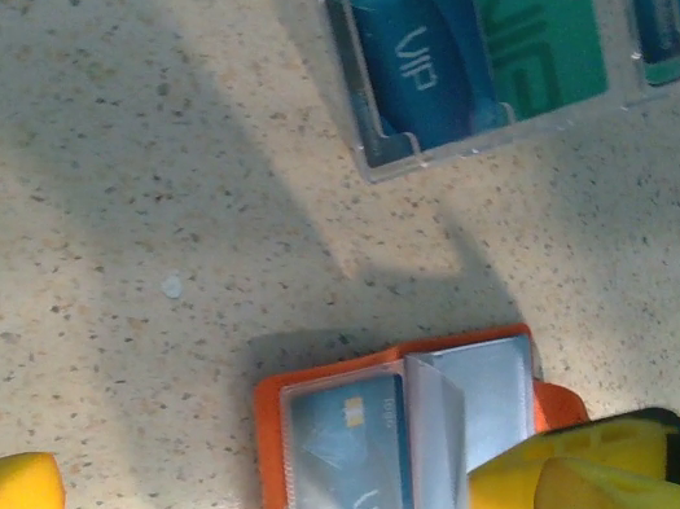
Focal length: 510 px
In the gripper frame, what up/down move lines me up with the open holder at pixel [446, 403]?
down: 0.065 m
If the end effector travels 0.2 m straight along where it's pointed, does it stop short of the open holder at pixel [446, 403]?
no
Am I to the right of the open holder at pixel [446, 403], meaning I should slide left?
no
